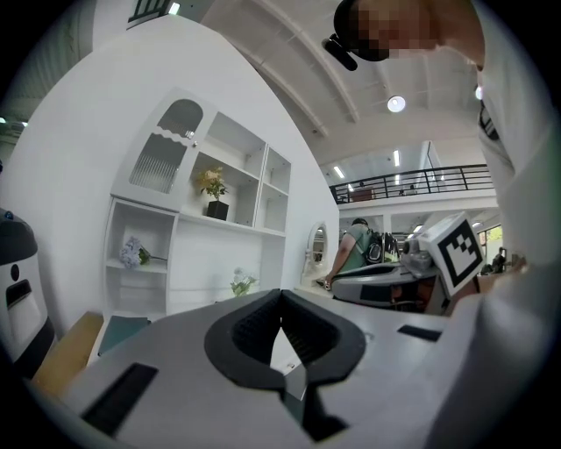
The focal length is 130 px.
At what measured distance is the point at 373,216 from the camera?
12.243 feet

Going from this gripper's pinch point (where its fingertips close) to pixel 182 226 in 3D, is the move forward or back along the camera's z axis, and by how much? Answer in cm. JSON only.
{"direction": "forward", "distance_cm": 58.4}

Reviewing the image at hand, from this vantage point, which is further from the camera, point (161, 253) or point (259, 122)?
point (259, 122)

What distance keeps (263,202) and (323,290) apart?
1121mm

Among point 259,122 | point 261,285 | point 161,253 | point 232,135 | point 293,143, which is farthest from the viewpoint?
point 293,143

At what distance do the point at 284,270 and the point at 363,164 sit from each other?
6.171 m

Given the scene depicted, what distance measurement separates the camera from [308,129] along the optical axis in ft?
17.152

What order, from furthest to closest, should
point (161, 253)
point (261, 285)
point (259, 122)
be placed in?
point (259, 122) → point (261, 285) → point (161, 253)

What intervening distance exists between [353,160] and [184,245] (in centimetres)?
653.1

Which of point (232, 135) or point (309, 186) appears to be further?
point (309, 186)

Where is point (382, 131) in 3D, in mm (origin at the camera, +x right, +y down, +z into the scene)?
(4217, -3809, 3992)

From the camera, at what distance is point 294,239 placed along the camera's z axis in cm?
145.5

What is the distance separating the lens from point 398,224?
11.517ft

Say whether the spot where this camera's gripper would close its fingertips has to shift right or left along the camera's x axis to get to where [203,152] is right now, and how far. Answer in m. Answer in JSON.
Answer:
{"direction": "left", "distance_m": 0.395}

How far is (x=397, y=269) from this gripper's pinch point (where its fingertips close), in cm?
14.7

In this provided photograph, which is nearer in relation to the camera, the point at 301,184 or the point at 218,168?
the point at 218,168

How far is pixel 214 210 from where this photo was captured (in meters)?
0.710

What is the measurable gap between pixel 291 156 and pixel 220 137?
3.092ft

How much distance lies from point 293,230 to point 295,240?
12.6cm

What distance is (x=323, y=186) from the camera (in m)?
2.156

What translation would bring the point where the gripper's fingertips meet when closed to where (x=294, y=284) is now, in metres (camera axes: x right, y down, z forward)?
(0.147, 0.629, 1.301)

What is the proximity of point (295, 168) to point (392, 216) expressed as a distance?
3.765 m

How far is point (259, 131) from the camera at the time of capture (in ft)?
3.814

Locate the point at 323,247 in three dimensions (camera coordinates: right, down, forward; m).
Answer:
(0.673, 0.365, 1.972)

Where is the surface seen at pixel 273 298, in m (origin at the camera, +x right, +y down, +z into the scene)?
(-0.005, 0.057, 0.094)

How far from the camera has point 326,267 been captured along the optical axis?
1.953 metres

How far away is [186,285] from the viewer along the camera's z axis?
26.40 inches
